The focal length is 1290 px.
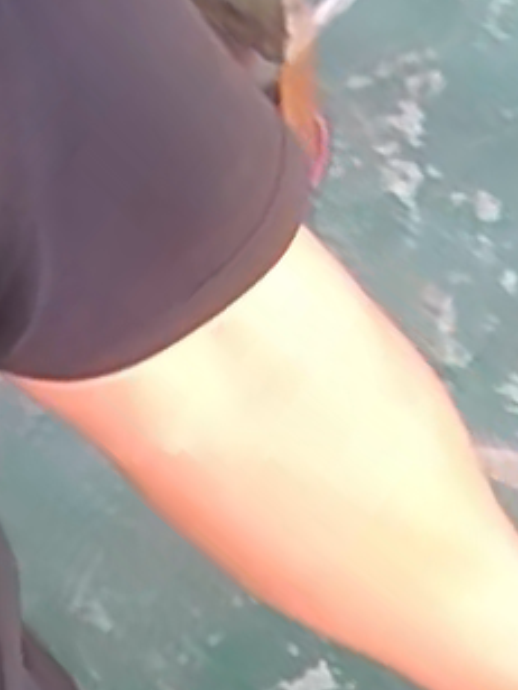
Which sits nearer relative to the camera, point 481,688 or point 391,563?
point 391,563

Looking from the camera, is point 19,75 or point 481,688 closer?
point 19,75

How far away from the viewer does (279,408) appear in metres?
0.428

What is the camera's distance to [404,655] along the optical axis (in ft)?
1.634

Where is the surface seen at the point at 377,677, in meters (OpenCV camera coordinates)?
(0.135, 0.383, 1.513)

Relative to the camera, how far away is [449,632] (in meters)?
0.481

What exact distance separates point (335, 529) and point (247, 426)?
53 mm

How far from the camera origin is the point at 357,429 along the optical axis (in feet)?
1.457

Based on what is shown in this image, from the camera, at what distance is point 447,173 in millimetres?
2088

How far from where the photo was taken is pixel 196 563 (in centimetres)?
164.2

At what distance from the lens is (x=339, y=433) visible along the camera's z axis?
44.1cm

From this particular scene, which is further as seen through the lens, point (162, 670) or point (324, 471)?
point (162, 670)

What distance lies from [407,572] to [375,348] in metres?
0.081

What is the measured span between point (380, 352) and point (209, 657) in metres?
1.176

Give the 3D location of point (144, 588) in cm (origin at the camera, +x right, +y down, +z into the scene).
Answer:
(-14.4, 30.4, 161.5)

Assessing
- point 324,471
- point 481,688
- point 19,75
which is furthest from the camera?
point 481,688

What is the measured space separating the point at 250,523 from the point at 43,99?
0.202 m

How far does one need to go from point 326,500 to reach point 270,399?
0.045 metres

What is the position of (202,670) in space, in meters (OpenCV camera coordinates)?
(-0.068, 0.389, 1.552)

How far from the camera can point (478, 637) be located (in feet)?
1.598

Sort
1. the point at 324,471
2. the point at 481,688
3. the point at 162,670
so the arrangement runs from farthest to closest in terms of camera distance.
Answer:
1. the point at 162,670
2. the point at 481,688
3. the point at 324,471

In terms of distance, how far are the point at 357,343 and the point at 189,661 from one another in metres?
1.185

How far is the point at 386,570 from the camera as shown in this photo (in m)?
0.459
